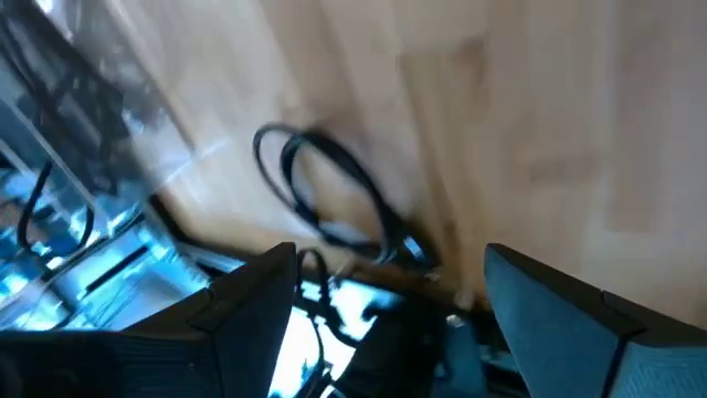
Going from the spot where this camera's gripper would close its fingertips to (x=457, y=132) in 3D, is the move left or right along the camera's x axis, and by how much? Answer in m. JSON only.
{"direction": "right", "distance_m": 0.043}

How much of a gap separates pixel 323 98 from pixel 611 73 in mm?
147

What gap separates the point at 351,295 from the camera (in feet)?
1.007

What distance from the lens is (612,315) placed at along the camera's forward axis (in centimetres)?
6.3

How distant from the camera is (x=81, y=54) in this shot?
0.295 meters

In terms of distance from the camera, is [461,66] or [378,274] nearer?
[461,66]

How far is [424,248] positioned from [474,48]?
0.136m

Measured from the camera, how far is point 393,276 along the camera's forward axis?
28.5cm

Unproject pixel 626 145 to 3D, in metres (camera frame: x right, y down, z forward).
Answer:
(0.113, -0.024, 0.148)

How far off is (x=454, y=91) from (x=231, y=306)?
0.149 m

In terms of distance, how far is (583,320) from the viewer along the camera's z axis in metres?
0.064

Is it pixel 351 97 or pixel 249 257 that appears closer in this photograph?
pixel 351 97

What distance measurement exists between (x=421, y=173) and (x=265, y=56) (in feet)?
0.404

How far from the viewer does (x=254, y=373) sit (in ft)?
0.252

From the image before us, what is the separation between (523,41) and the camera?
5.76 inches

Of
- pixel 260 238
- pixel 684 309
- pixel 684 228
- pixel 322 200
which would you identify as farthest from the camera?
pixel 260 238

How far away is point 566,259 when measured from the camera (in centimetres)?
19.5

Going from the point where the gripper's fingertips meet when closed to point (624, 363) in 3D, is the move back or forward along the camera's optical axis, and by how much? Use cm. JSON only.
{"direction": "back", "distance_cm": 5.4}

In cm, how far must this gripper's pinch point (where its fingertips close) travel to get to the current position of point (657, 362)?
6.8

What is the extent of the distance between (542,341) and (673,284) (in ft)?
0.488

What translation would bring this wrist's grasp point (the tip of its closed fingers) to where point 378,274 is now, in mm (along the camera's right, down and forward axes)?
(8, 40, 185)

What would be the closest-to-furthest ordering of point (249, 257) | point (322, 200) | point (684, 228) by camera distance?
point (684, 228) → point (322, 200) → point (249, 257)

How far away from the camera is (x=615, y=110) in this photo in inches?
5.62

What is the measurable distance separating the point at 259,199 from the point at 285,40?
6.38 inches

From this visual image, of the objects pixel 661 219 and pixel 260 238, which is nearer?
pixel 661 219

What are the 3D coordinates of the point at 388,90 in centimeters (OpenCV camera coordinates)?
(1.7, -6.1, 19.4)

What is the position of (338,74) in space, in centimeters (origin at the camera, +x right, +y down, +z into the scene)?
(-1.0, -7.3, 20.5)
